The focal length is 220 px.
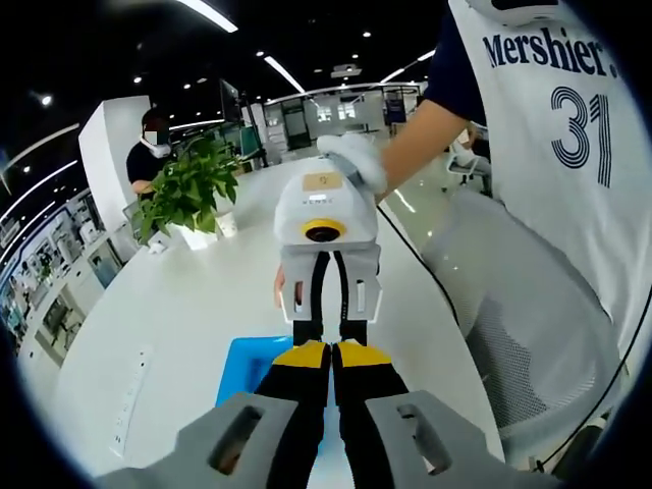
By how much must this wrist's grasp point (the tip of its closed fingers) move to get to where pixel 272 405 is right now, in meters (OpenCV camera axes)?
(-0.021, -0.010, -0.065)

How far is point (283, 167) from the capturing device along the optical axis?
1487 mm

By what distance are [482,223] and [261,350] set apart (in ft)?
1.307

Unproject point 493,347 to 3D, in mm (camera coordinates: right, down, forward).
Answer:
(233, 144, 215)

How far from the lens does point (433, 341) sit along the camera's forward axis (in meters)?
0.261

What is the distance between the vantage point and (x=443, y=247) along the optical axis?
377 millimetres

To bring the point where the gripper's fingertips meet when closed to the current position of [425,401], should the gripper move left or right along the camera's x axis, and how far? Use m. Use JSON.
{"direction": "right", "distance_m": 0.027}

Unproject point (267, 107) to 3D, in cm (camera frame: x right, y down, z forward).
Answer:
(-174.0, -386.9, 491.2)

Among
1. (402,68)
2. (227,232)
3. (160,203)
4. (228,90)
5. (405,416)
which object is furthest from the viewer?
(402,68)

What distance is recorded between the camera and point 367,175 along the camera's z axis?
13.7cm

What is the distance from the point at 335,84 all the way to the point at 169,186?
19.640 feet

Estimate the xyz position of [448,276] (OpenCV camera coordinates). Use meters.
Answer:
(0.216, 0.055, 0.347)

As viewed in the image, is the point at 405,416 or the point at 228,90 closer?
the point at 405,416

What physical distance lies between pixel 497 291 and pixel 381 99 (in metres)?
6.280

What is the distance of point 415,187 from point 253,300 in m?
3.005

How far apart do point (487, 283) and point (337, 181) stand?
29.5cm

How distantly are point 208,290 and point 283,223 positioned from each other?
418 millimetres

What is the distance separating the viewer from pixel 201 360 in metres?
0.284

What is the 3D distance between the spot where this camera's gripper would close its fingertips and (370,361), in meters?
0.032

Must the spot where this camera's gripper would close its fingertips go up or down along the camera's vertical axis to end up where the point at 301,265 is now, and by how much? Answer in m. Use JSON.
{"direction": "up", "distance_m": 0.042}

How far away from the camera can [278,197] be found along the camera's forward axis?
90.2 centimetres

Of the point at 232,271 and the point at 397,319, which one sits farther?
the point at 232,271

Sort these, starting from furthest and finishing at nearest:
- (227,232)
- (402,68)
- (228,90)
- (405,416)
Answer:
(402,68)
(228,90)
(227,232)
(405,416)

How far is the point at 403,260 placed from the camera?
0.423 m

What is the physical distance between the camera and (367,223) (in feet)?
0.471

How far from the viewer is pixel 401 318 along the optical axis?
309 millimetres

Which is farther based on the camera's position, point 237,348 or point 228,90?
point 228,90
